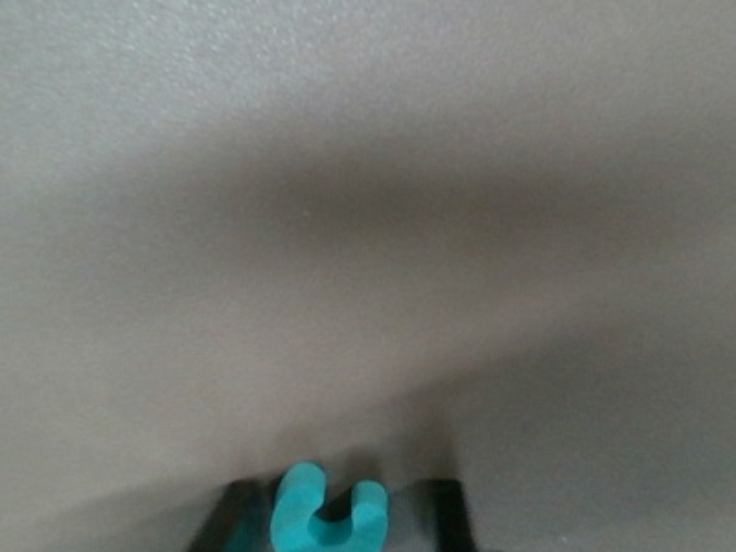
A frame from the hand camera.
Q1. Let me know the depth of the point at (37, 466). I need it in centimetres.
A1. 15.5 cm

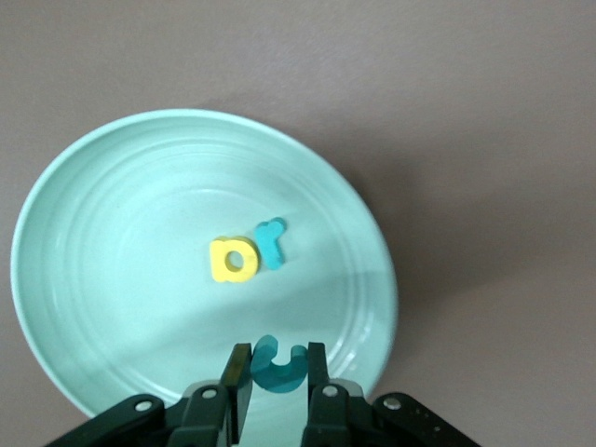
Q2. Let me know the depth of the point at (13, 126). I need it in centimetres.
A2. 19.0 cm

